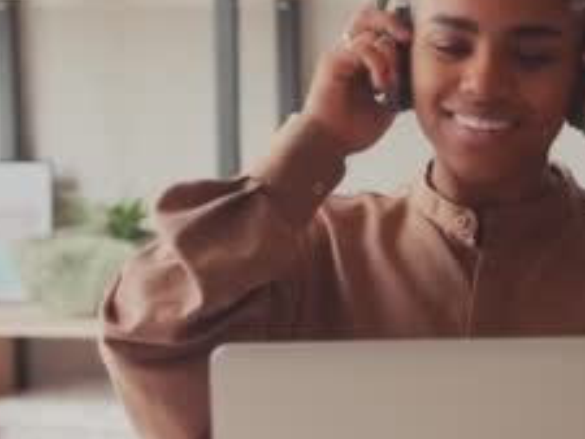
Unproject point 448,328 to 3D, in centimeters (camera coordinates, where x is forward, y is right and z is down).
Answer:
(170, 15, 10)

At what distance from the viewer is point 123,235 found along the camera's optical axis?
149 inches

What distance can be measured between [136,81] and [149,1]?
0.18 metres

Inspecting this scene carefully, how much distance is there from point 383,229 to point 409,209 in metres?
0.03

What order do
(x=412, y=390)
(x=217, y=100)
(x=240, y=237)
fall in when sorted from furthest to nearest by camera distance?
(x=217, y=100)
(x=240, y=237)
(x=412, y=390)

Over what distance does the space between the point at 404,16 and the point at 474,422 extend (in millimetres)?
669

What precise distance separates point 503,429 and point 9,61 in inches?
124

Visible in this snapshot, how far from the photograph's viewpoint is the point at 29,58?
4.12 m

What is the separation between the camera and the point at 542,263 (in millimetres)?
1700

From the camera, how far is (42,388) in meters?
4.03

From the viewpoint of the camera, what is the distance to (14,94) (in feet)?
13.4

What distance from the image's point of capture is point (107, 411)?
366cm

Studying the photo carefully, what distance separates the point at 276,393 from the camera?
1.07m

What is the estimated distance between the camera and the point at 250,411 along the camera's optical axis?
1.07m

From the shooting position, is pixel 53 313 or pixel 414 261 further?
pixel 53 313

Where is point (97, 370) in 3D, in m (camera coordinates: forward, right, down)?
(4.12, -0.44, 0.35)

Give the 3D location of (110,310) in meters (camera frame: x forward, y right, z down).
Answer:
(1.61, -0.16, 0.08)

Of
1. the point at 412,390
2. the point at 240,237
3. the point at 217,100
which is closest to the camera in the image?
the point at 412,390

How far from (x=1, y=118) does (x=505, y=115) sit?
265cm

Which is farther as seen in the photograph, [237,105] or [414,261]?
[237,105]

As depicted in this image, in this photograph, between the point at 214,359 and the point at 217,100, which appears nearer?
the point at 214,359

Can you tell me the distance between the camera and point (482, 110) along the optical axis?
5.19ft

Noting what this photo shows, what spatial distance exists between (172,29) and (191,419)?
2515 millimetres
